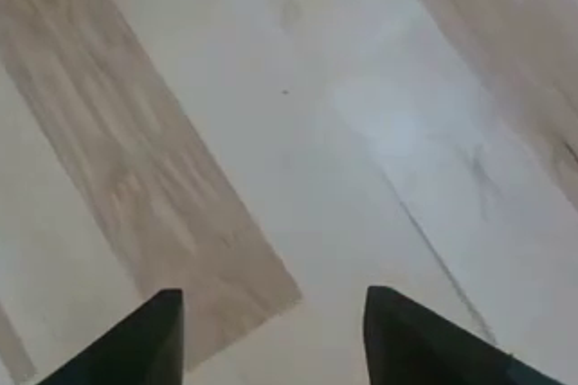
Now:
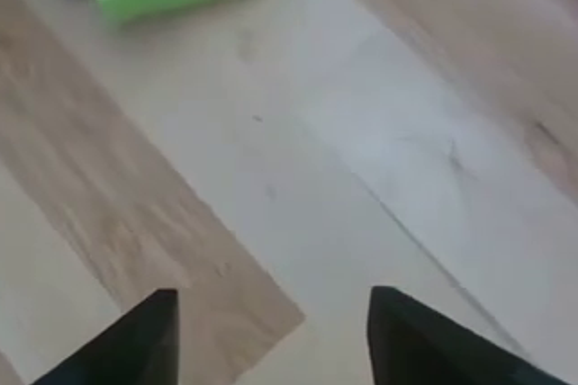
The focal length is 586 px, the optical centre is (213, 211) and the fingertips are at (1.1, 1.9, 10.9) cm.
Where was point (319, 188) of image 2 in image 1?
[337, 172]
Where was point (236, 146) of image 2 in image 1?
[260, 115]
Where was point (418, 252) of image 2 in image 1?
[428, 254]
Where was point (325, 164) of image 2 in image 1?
[346, 149]
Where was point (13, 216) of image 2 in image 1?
[23, 151]
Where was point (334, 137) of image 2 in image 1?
[359, 123]
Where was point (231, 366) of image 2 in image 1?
[221, 335]
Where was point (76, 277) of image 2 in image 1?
[78, 223]
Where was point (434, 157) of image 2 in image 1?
[458, 161]
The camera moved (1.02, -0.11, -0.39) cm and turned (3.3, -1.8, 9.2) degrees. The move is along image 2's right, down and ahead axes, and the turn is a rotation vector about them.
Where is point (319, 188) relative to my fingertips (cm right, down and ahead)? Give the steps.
Match in image 1: (337, 172)
Lens distortion: small
Without the rotation = (337, 172) rotated by (-3.3, 1.8, -9.2) degrees = (351, 185)
Shift in x = 351 − 319 = 32 px
Pixels from centre = 351 − 213 = 138 px
Depth = (focal length × move right − pixels from centre × move ahead) / shift = (586 × 1.02 − 138 × (-0.39)) / 32 = (597.72 − (-53.82)) / 32 = 651.54 / 32 = 20.4 cm
Right of the camera = (x − centre x) × depth / focal length = (319 − 213) × 20.4 / 586 = 3.7 cm
Down from the camera = (y − centre y) × depth / focal length = (188 − 211) × 20.4 / 586 = -0.8 cm
Offset = (right, down, depth) − fingertips = (3.7, -0.8, 20.4) − (1.1, 1.9, 10.9) = (2.6, -2.7, 9.5) cm
Between the fingers? no
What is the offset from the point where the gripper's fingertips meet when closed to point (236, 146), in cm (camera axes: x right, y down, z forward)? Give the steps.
Match in image 1: (260, 115)
Lens distortion: small
Without the rotation = (260, 115) rotated by (-3.3, 1.8, -9.2) degrees = (265, 141)
Shift in x = 265 − 236 = 29 px
Pixels from centre = 265 − 213 = 52 px
Depth = (focal length × move right − pixels from centre × move ahead) / shift = (586 × 1.02 − 52 × (-0.39)) / 29 = (597.72 − (-20.28)) / 29 = 618 / 29 = 21.3 cm
Right of the camera = (x − centre x) × depth / focal length = (236 − 213) × 21.3 / 586 = 0.8 cm
Down from the camera = (y − centre y) × depth / focal length = (146 − 211) × 21.3 / 586 = -2.4 cm
Offset = (right, down, depth) − fingertips = (0.8, -2.4, 21.3) − (1.1, 1.9, 10.9) = (-0.3, -4.3, 10.4) cm
Between the fingers? no
